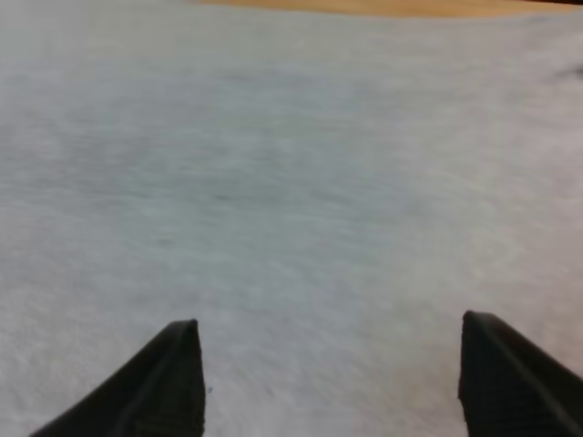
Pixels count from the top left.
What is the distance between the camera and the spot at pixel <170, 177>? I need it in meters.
That's 0.411 m.
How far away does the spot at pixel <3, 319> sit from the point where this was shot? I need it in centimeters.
Its depth is about 37.1 cm.
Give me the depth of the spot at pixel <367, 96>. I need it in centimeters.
I'd say 43.4 cm.
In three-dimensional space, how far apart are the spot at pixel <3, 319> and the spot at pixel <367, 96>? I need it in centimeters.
Roughly 30.5 cm in a straight line.
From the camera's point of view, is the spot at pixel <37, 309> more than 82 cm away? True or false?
false
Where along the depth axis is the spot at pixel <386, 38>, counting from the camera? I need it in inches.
Approximately 18.0 in.
